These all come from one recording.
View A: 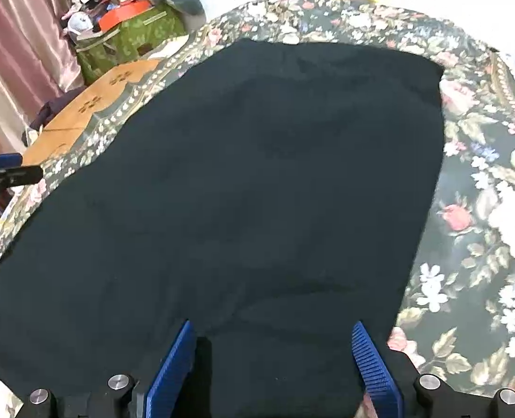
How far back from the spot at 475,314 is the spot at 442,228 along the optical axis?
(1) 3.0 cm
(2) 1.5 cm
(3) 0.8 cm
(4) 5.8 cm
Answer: 1
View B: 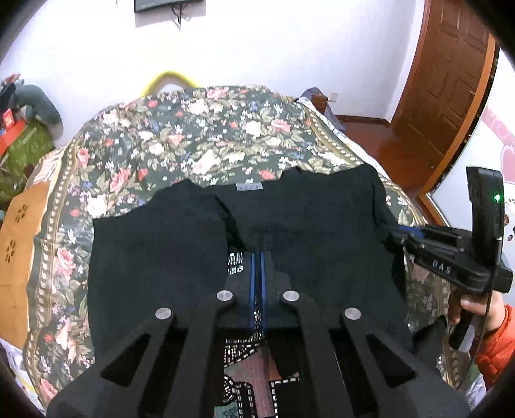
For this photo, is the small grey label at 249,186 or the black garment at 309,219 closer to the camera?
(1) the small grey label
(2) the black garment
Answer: 2
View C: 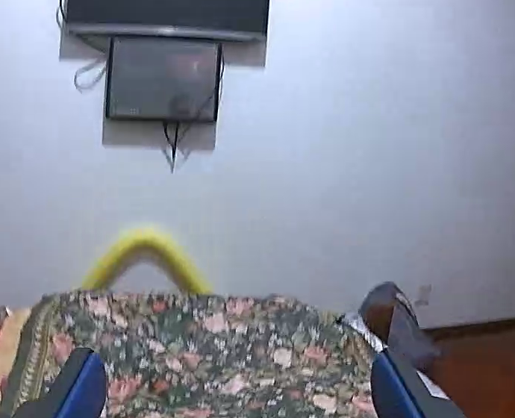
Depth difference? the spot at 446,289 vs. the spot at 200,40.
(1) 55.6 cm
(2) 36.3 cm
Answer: 1
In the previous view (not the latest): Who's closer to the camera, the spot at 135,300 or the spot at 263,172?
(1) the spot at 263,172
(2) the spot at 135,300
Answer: 2
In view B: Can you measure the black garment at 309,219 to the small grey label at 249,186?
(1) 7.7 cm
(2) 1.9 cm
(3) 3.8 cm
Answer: 1
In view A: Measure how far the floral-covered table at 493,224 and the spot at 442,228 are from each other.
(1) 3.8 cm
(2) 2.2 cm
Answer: 1
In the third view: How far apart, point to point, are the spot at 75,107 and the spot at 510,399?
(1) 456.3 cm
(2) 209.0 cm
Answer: 2
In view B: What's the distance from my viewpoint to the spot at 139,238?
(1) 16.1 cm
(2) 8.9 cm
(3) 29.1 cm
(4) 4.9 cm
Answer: 1
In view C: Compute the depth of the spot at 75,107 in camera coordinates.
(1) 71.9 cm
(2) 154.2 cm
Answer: 2
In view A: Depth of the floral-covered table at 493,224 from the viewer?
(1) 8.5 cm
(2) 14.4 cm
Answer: 2
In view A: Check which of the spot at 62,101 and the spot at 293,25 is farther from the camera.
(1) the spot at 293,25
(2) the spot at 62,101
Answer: 2
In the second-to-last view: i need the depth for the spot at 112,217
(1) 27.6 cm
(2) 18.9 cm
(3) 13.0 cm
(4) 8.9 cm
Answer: 2
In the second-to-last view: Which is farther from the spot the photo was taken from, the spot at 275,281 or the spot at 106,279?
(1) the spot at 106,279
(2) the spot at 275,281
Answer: 1
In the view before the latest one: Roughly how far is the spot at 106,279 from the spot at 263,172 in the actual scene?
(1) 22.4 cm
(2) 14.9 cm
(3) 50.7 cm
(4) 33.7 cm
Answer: 1
